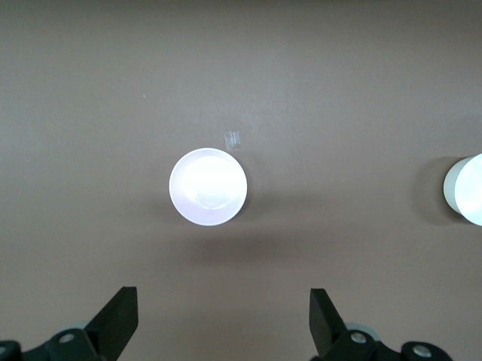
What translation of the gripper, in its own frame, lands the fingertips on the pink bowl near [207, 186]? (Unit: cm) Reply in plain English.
Should be 5.0 cm left, 2.8 cm up and 32.9 cm forward.
